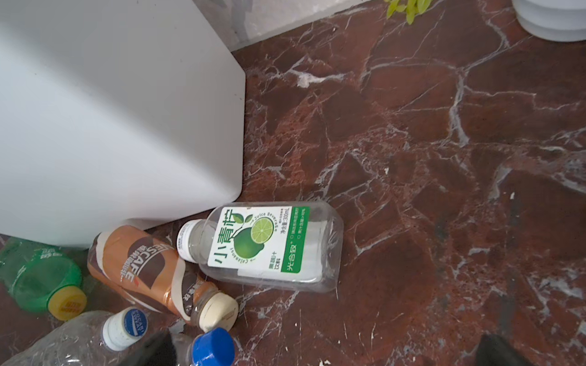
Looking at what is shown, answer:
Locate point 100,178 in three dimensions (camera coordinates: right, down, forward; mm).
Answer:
(-168, -4, 288)

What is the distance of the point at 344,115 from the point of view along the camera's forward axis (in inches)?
13.14

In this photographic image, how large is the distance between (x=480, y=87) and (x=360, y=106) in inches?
4.62

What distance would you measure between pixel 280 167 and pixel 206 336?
0.550 feet

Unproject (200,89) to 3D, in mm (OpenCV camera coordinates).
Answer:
(-94, -91, 324)

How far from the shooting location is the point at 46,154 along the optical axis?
25.4 centimetres

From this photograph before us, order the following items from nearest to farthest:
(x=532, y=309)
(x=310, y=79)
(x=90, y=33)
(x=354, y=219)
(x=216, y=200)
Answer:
(x=532, y=309) → (x=90, y=33) → (x=354, y=219) → (x=216, y=200) → (x=310, y=79)

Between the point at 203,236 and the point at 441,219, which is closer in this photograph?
the point at 441,219

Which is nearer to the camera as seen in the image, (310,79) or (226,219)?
(226,219)

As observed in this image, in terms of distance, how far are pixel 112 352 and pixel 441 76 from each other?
0.397 meters

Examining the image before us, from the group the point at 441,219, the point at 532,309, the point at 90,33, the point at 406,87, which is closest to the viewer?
the point at 532,309

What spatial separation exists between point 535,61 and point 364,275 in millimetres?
238

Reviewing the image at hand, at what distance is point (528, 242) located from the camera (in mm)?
209

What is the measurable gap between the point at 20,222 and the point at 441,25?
492 mm

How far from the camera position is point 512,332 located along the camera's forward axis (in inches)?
7.68

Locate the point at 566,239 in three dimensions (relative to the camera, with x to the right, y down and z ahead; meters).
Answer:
(0.191, 0.037, 0.199)

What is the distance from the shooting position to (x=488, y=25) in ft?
0.962

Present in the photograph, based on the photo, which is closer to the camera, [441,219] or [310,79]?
[441,219]

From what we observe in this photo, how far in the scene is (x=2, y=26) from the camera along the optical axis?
0.563 ft

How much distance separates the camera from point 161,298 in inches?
11.51

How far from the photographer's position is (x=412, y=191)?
0.867ft

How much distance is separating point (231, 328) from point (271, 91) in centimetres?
26.5

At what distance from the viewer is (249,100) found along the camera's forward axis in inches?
16.43
